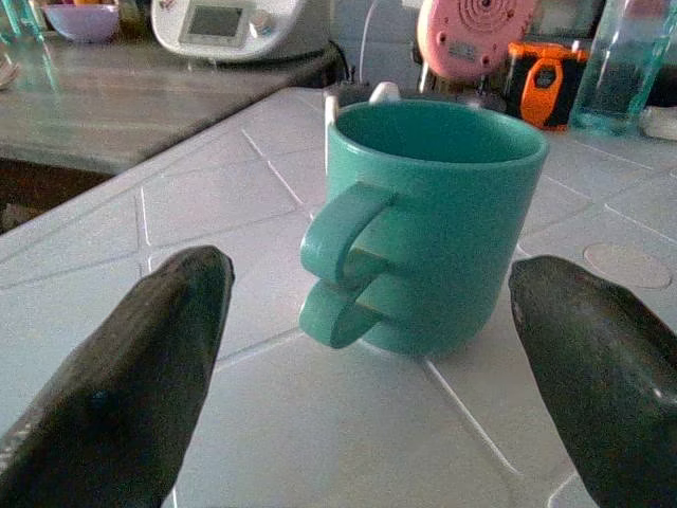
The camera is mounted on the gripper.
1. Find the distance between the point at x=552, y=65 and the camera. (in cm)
44.8 centimeters.
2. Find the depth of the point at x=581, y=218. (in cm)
30.6 centimeters.
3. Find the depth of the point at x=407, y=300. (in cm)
16.3 centimeters.
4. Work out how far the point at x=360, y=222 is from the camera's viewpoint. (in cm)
13.2 centimeters.
